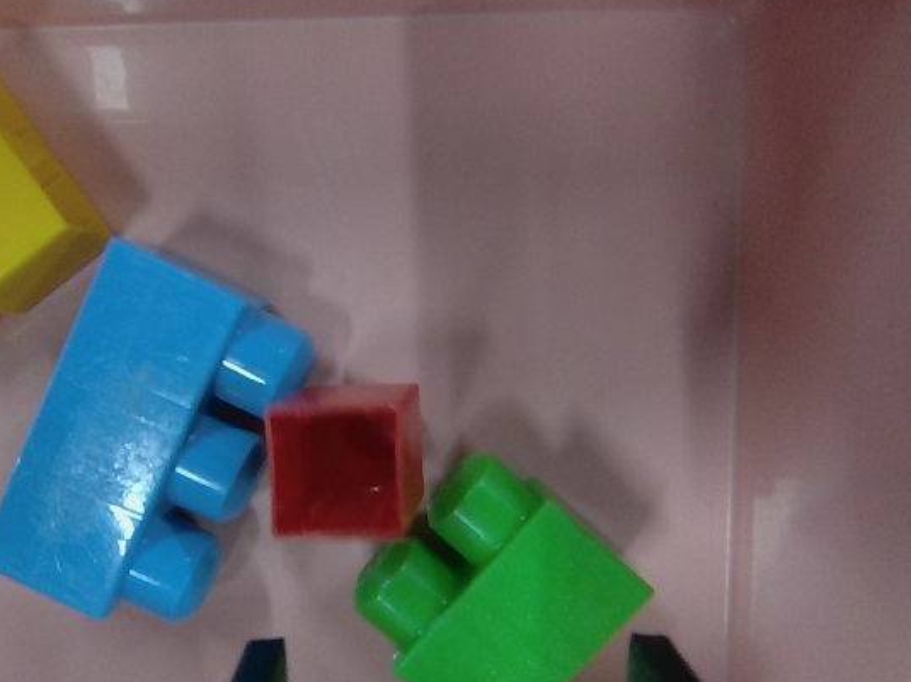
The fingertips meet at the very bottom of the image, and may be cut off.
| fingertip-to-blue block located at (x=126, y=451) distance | 101 mm |
